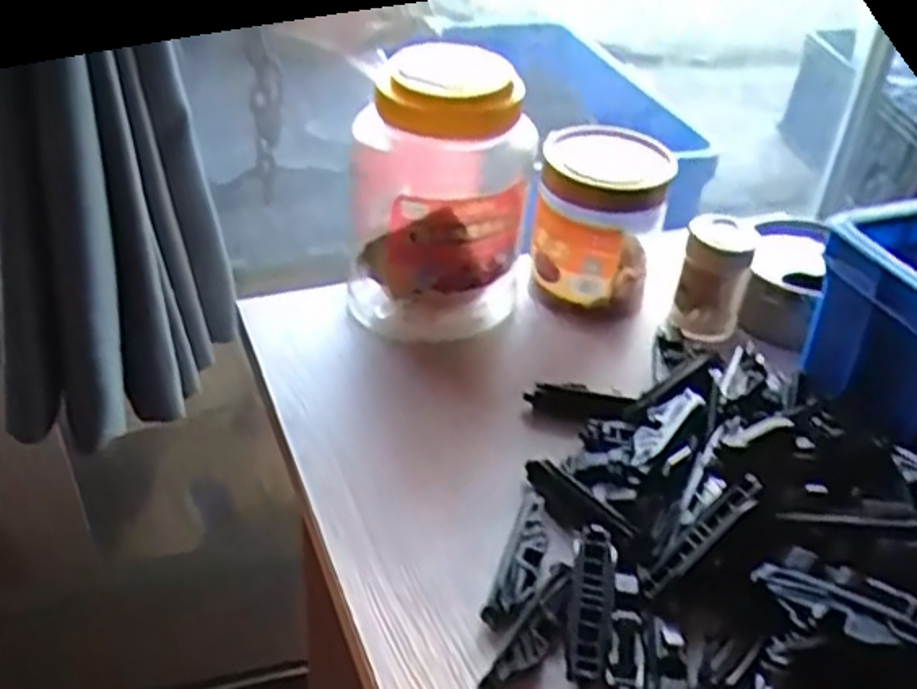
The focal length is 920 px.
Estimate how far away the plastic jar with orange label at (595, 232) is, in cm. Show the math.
Endpoints: (604, 125), (605, 316)
Physical span ≈ 13.3 cm
Span in the image = √((605 - 604)² + (316 - 125)²) = 191 px
Distance from the camera = focal length × physical span / span in the image = 920 × 13.3 / 191 = 64.1 cm
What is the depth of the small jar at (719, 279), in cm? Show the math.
Endpoints: (726, 215), (698, 342)
Physical span ≈ 8.9 cm
Span in the image = √((726 - 698)² + (342 - 215)²) = 130 px
Distance from the camera = focal length × physical span / span in the image = 920 × 8.9 / 130 = 63.0 cm
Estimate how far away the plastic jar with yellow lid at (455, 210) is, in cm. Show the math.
Endpoints: (442, 42), (436, 342)
Physical span ≈ 19.6 cm
Span in the image = √((442 - 436)² + (342 - 42)²) = 300 px
Distance from the camera = focal length × physical span / span in the image = 920 × 19.6 / 300 = 60.1 cm
